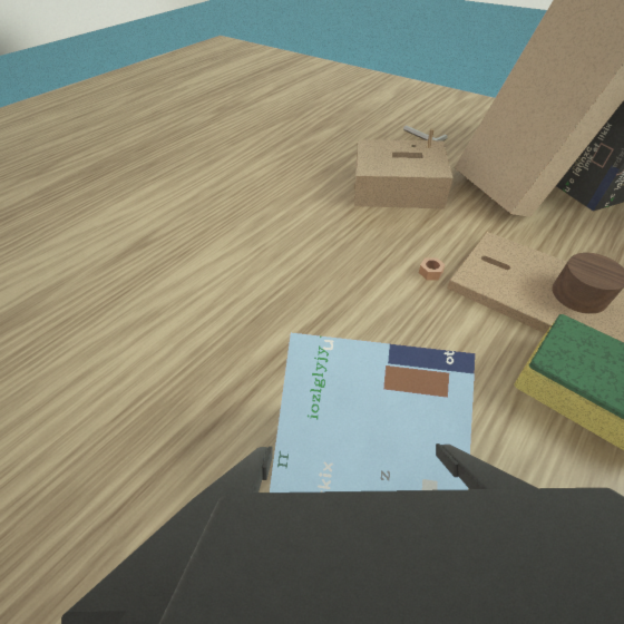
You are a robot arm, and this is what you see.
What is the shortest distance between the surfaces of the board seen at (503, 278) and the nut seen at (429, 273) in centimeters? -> 1.1
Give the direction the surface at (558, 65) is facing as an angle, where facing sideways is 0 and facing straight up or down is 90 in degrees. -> 22
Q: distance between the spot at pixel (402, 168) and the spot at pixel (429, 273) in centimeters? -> 13.3
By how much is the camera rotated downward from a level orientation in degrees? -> 50
